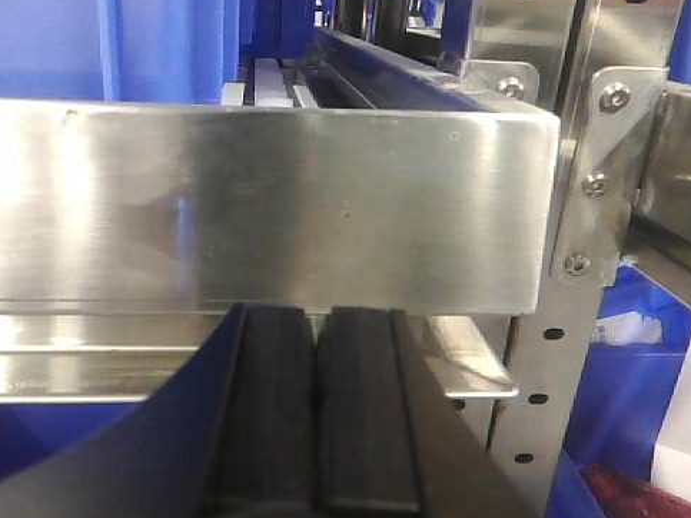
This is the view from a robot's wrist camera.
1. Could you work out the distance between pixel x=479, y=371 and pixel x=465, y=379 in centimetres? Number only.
0.7
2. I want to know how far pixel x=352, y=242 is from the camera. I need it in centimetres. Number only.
22.7
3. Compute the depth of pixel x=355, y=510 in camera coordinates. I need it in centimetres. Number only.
7.0
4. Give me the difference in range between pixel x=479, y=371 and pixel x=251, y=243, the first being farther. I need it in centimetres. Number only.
5.9
